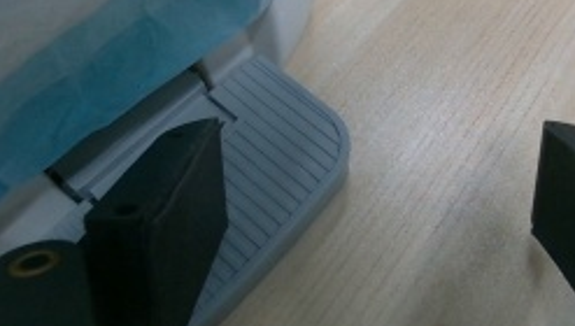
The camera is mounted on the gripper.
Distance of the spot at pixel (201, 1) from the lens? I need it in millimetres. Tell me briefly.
Roughly 95 millimeters from the viewpoint.

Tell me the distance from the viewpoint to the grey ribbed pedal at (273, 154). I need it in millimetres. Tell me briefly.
Approximately 119 millimeters.

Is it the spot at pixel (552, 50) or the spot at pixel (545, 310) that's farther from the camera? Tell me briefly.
The spot at pixel (552, 50) is further.

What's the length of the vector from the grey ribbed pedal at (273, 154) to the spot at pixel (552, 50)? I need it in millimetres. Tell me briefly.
It's about 86 millimeters.

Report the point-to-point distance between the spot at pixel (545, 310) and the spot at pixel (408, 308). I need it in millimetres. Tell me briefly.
The distance is about 29 millimeters.

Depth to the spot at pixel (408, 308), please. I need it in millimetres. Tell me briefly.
108 millimeters.

